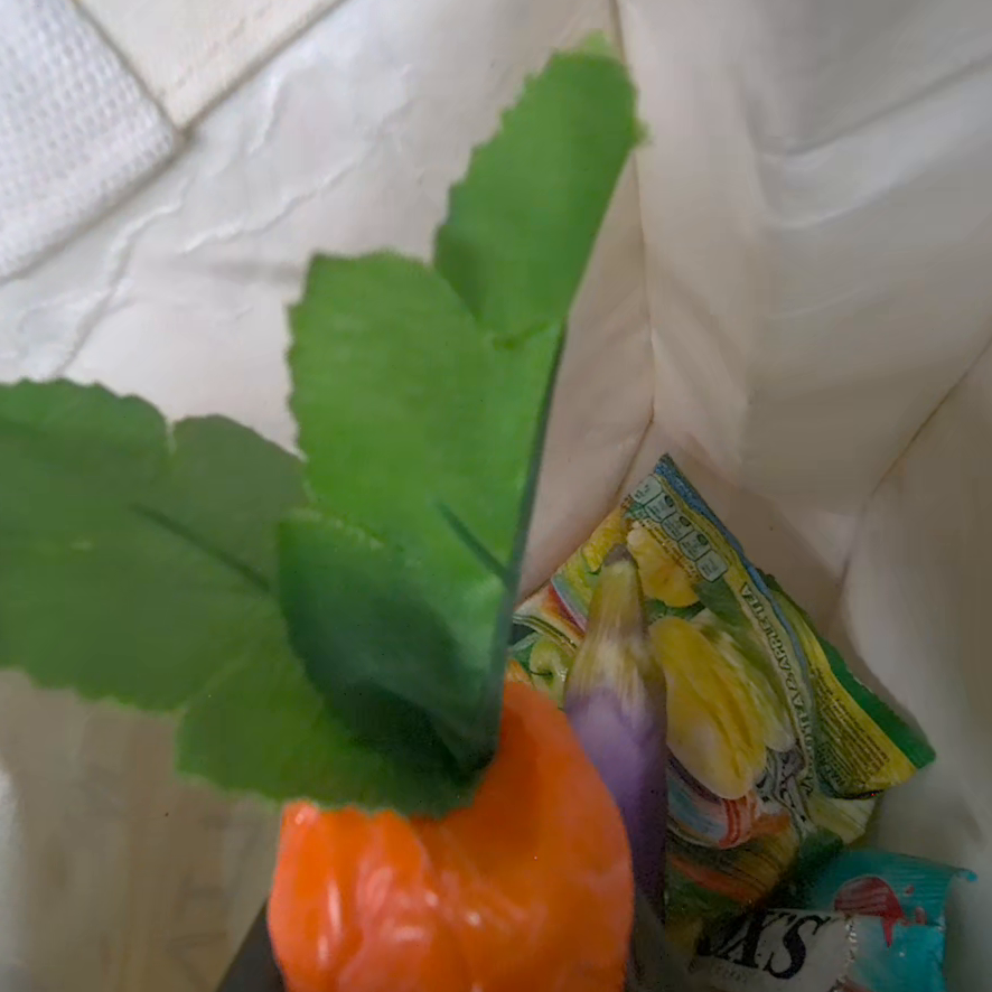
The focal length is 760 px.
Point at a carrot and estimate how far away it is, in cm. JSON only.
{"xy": [449, 929], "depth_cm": 6.3}
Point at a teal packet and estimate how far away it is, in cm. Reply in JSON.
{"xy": [822, 976], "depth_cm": 19.4}
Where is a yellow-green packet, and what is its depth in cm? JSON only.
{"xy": [785, 744], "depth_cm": 23.4}
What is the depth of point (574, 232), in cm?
6.6
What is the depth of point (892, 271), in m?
0.124
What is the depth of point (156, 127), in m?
0.109
